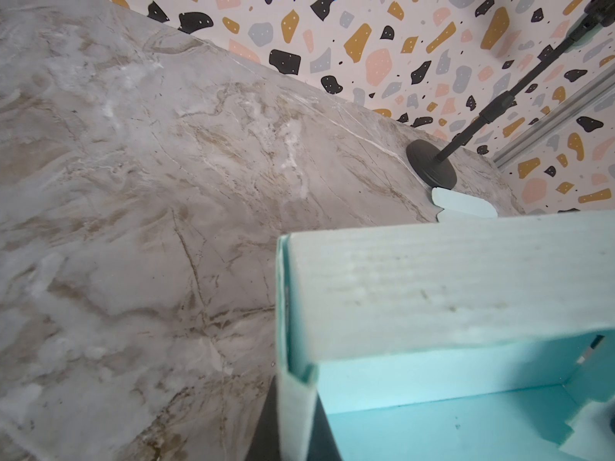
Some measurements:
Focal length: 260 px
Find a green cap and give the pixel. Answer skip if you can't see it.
skip
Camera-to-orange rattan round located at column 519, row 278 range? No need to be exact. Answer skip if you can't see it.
skip
Point to the paper box. Answer skip if you can't see it.
column 466, row 287
So how far is the spot at pixel column 519, row 97 from the spot at pixel column 62, row 306? No need to be exact.
around 86 cm
Locate a black stand and estimate the distance from the camera (cm). Answer skip if you can't see it.
column 432, row 165, 50 cm
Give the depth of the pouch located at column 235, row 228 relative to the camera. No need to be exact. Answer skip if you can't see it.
skip
